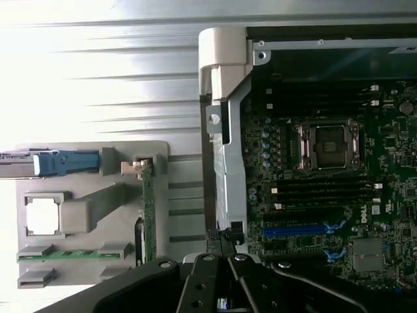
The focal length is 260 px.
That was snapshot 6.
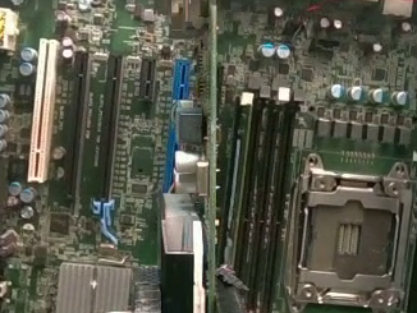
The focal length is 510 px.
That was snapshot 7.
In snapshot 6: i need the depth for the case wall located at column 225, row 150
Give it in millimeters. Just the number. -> 224
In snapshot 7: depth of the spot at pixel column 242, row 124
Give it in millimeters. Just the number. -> 302
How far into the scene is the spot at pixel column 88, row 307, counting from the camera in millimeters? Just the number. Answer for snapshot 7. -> 313
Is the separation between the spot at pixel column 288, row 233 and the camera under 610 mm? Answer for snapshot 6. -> yes
